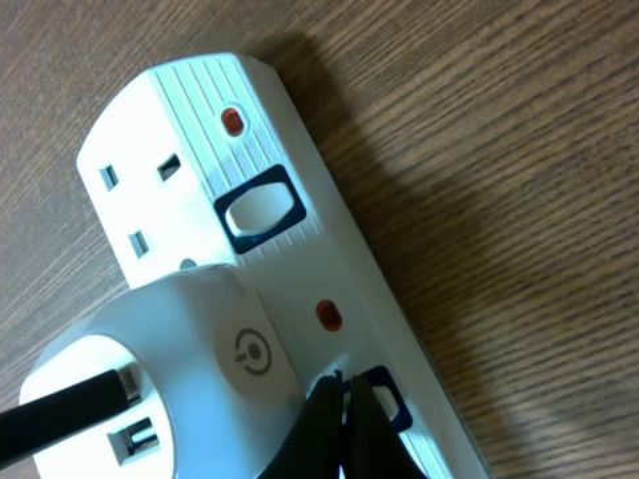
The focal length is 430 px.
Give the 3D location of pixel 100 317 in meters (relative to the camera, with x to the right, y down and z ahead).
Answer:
(-0.044, 0.016, 0.088)

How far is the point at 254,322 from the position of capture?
3.49 inches

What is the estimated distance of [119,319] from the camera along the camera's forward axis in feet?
0.277

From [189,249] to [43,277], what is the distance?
0.404 ft

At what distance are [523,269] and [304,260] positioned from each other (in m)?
0.052

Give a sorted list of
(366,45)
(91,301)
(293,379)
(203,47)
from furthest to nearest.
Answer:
(91,301)
(203,47)
(366,45)
(293,379)

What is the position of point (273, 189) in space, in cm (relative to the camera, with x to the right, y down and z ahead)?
(-1.1, -1.2, 10.7)

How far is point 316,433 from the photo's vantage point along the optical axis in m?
0.067

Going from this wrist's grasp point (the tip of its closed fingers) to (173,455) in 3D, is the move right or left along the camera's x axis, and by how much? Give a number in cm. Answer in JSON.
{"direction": "left", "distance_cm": 3.1}

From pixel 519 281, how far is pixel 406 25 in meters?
0.069

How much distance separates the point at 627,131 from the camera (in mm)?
86

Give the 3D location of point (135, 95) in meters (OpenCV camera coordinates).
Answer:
(-0.050, -0.039, 0.119)

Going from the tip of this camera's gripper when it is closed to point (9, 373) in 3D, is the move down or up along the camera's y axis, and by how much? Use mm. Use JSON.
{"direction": "down", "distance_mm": 33}

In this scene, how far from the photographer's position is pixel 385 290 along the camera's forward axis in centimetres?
11.2

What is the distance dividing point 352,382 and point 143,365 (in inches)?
1.56

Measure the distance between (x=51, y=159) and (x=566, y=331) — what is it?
0.200m

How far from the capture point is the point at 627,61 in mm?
84

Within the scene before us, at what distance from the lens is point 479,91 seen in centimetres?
10.0

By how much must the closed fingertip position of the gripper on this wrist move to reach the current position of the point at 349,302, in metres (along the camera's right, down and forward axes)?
(0.002, -0.020, 0.007)

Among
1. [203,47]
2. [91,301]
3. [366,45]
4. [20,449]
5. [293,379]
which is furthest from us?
[91,301]

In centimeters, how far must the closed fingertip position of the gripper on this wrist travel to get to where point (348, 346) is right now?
1.1

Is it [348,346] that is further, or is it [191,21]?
[191,21]

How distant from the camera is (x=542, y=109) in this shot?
9.3cm

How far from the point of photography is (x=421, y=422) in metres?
0.097

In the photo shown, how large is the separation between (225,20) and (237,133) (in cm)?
4.7

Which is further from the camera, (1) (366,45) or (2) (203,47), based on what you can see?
(2) (203,47)
